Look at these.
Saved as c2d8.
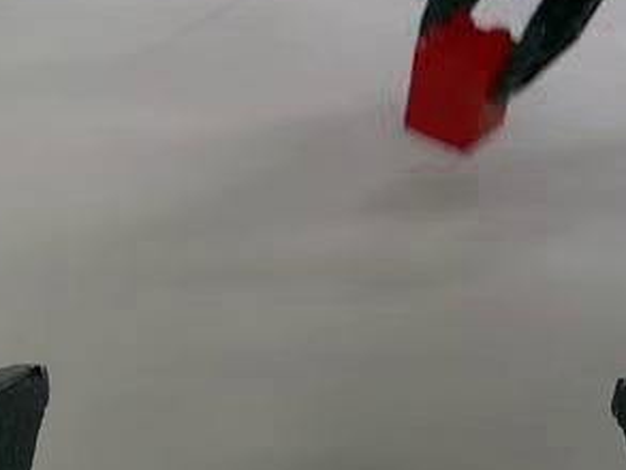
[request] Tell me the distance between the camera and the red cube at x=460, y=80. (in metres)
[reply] 0.35
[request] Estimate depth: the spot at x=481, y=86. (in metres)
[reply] 0.34
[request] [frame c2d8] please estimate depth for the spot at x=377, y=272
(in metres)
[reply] 0.29
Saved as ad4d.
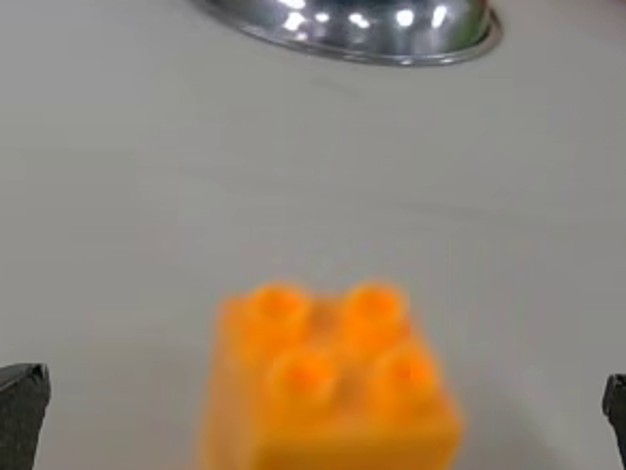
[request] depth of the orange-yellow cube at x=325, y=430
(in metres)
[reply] 0.12
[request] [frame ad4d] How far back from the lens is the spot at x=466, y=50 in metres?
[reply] 0.36
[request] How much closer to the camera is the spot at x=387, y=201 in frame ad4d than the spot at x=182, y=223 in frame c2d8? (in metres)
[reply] 0.06
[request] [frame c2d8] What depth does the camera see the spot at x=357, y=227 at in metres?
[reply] 0.31
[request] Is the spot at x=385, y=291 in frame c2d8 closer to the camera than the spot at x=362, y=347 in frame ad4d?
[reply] No
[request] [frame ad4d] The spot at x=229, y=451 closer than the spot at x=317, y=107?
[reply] Yes
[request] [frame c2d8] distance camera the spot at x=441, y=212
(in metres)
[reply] 0.32
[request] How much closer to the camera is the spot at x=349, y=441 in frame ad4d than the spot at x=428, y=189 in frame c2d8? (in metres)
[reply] 0.21
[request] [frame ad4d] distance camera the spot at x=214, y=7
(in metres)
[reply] 0.36
